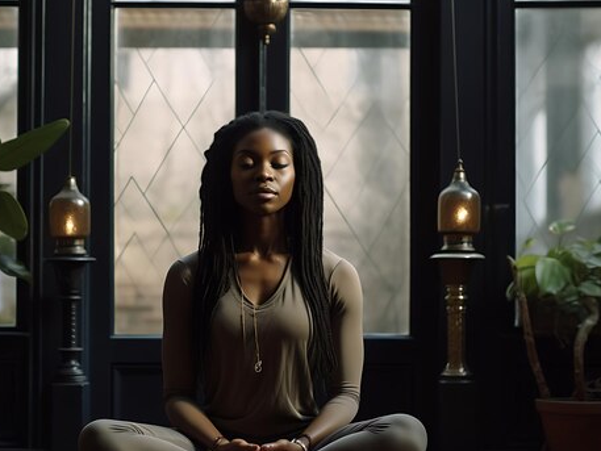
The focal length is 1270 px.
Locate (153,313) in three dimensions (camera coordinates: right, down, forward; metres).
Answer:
(-0.50, 0.30, 4.34)

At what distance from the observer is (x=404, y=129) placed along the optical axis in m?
4.39

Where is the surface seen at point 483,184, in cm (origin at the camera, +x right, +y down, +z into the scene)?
(61, -14, 427)

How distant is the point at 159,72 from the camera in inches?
172

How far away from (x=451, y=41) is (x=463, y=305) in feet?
2.95

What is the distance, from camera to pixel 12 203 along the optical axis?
395cm

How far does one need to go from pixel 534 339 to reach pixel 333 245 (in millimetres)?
744

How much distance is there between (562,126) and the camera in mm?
4338

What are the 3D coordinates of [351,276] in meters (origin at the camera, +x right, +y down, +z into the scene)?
(0.14, 0.14, 3.37)

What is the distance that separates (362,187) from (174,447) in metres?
1.57

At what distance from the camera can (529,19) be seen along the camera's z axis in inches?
171

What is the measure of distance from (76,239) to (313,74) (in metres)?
0.99

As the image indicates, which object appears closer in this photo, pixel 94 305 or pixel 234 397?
pixel 234 397

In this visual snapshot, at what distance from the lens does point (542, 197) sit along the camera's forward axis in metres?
4.33

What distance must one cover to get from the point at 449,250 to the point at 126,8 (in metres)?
1.38

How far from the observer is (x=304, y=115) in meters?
4.38

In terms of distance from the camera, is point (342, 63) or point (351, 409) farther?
point (342, 63)

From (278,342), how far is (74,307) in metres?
1.14

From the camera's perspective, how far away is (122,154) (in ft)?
14.2

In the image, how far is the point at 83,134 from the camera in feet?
13.9

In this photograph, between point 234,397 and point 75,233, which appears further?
point 75,233
